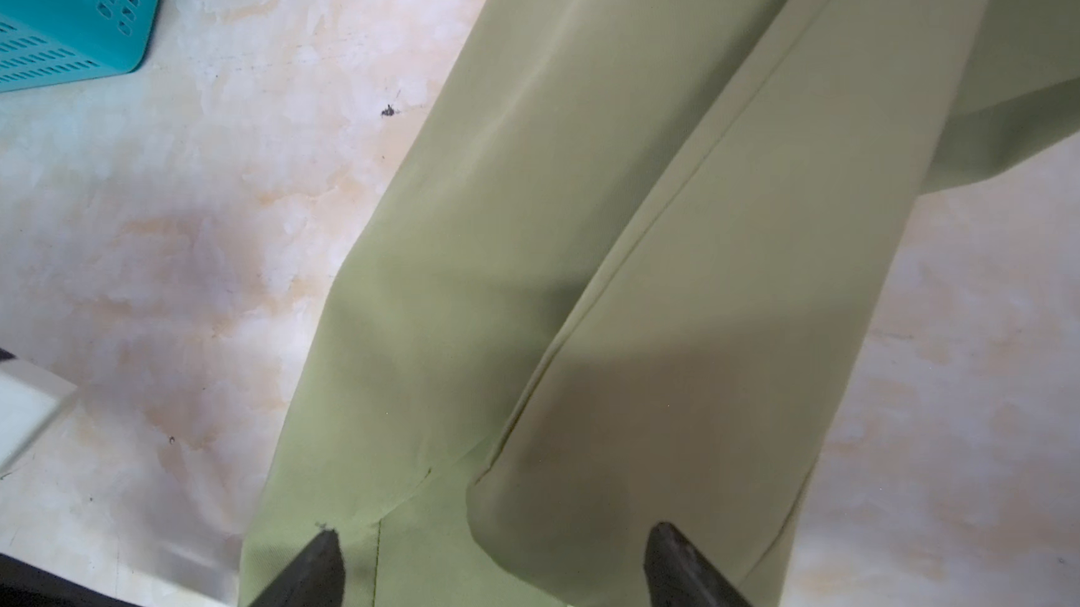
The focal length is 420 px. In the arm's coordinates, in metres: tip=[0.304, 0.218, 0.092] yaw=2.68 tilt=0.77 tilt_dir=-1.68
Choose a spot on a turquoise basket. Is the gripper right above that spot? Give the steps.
Turquoise basket: at (18, 21)
Where the gripper would land: (556, 494)
Offset right in the picture ≈ -0.288 m
Offset up in the picture ≈ 0.239 m
Picture right, in the arm's axes = (cos(yaw), sin(yaw)) = (cos(2.68), sin(2.68)) = (-0.895, 0.445)
Picture up, in the arm's axes = (-sin(yaw), cos(yaw)) = (-0.445, -0.895)
Move = offset right * picture right + offset up * picture up = -0.288 * (-0.895, 0.445) + 0.239 * (-0.445, -0.895) = (0.151, -0.342) m
New position = tip + move = (0.304, 0.218) + (0.151, -0.342) = (0.455, -0.124) m
Distance to move = sqrt(0.151^2 + (-0.342)^2) = 0.374 m
Lined up (within 0.02 m)? 0.374 >= 0.02, so no
